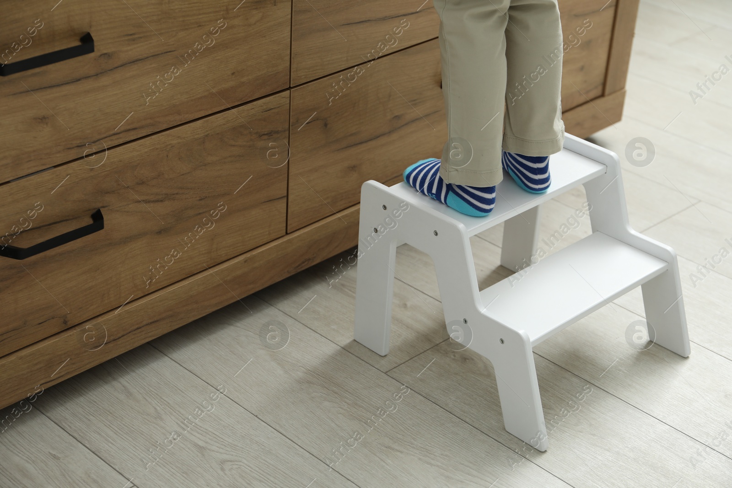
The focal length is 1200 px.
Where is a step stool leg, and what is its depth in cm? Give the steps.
Location: (374, 291)
Edges: (362, 217), (373, 350)
Size in the image = sqrt((373 - 362)^2 + (350 - 217)^2) = 133 px
Real size: about 19.8 cm
Distance = focal length * real size / size in the image = 1200 * 19.8 / 133 = 178.6 cm
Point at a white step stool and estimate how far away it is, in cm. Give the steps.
Location: (536, 289)
Edges: (357, 268), (679, 280)
Size in the image = sqrt((679 - 357)^2 + (280 - 268)^2) = 322 px
Real size: about 46.3 cm
Distance = focal length * real size / size in the image = 1200 * 46.3 / 322 = 172.5 cm
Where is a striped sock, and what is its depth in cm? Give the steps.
Location: (449, 191)
Edges: (404, 169), (492, 208)
Size in the image = sqrt((492 - 404)^2 + (208 - 169)^2) = 96 px
Real size: about 13.4 cm
Distance = focal length * real size / size in the image = 1200 * 13.4 / 96 = 167.5 cm
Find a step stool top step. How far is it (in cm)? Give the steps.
Location: (511, 192)
Edges: (397, 197), (606, 169)
Size in the image = sqrt((606 - 397)^2 + (197 - 169)^2) = 211 px
Real size: about 30.3 cm
Distance = focal length * real size / size in the image = 1200 * 30.3 / 211 = 172.3 cm
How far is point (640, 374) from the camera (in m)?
1.782
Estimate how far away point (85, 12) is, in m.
1.480
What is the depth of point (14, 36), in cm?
143.5
